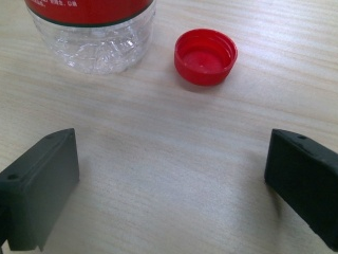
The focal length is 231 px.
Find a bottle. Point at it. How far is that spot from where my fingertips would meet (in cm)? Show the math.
Where the fingertips would meet: at (169, 140), depth ≈ 11.2 cm
Bottle: at (91, 36), depth ≈ 10.3 cm
Ahead = object depth - fingertip depth = 10.3 - 11.2 = -0.9 cm
Right of the fingertips ≈ -3.6 cm
Down from the fingertips ≈ -4.7 cm
Total distance = sqrt(ahead^2 + right^2 + down^2) = sqrt((-0.9)^2 + (-3.6)^2 + (-4.7)^2) = 6.0 cm
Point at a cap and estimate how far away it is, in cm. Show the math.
Position in the image: (205, 57)
Edge pixels: (174, 57), (237, 57)
Span in pixels = 237 - 174 = 63 px
Real span ≈ 3.4 cm
Depth = focal length * real span / span in pixels = 231 * 3.4 / 63 = 12.5 cm
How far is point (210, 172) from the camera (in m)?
0.10
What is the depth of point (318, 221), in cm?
6.7
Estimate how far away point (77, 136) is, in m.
0.11
